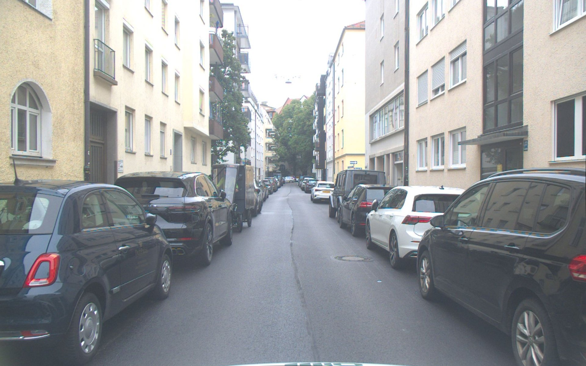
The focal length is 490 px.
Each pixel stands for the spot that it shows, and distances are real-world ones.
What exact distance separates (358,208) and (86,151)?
7724 mm

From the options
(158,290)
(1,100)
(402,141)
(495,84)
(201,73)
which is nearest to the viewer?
(158,290)

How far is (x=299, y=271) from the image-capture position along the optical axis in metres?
8.19

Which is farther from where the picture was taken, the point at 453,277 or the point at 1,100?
the point at 1,100

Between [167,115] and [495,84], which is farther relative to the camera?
[167,115]

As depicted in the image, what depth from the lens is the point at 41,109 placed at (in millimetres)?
11711

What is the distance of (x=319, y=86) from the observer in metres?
78.5

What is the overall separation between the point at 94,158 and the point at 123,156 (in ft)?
5.17

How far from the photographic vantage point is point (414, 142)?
23.3 m

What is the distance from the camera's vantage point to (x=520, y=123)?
12.7 m

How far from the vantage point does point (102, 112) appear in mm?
15899

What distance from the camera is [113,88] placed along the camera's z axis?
15.9 metres

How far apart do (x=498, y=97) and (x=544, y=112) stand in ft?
12.2

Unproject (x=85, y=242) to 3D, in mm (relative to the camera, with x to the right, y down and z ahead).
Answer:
(-1827, 509, 4228)

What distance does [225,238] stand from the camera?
1152 cm

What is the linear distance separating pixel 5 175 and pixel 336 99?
55747mm

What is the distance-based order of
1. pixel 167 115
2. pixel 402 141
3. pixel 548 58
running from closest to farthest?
1. pixel 548 58
2. pixel 167 115
3. pixel 402 141

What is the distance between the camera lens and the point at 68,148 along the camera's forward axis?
12591 mm

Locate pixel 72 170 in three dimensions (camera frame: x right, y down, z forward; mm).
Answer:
(-5847, -222, 12788)

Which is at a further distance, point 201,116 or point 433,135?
point 201,116

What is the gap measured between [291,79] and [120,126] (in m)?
29.8

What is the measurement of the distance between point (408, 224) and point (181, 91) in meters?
20.3

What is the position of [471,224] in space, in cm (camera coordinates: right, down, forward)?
(207, 50, 587)
